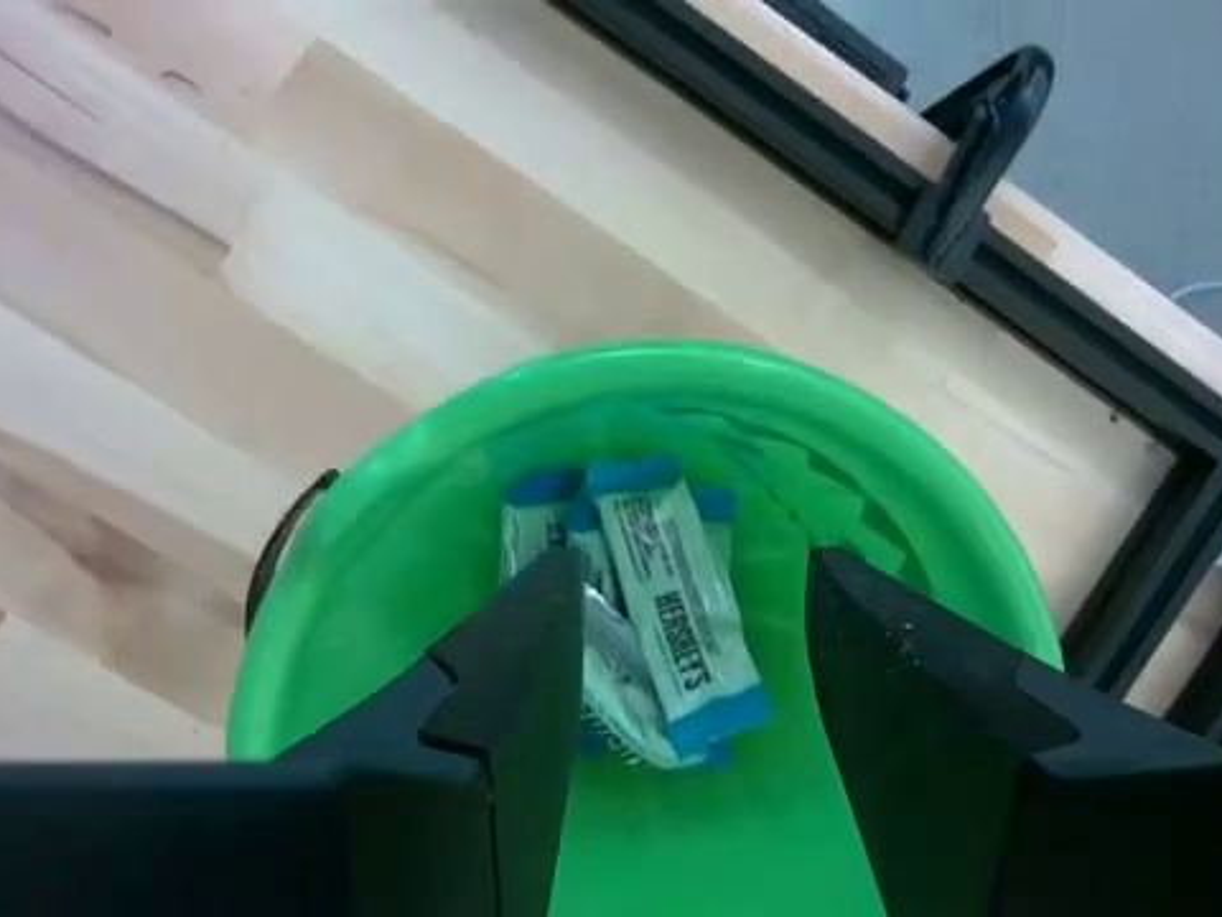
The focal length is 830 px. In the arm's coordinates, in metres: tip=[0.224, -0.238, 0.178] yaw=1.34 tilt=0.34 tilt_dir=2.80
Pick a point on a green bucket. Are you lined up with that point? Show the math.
Green bucket: at (729, 839)
Going straight down, the gripper lands at: (653, 500)
Offset right in the picture ≈ 0.021 m
Offset up in the picture ≈ -0.097 m
Picture right, in the arm's axes = (cos(yaw), sin(yaw)) = (cos(1.34), sin(1.34)) = (0.229, 0.973)
Picture up, in the arm's axes = (-sin(yaw), cos(yaw)) = (-0.973, 0.229)
Move = offset right · picture right + offset up · picture up = 0.021 · (0.229, 0.973) + (-0.097) · (-0.973, 0.229) = (0.099, -0.002) m
Target = tip + move = (0.224, -0.238) + (0.099, -0.002) = (0.323, -0.240) m
Length of the move = √(0.099² + (-0.002)²) = 0.099 m
Lined up (within 0.02 m)? 0.099 ≥ 0.02, so no
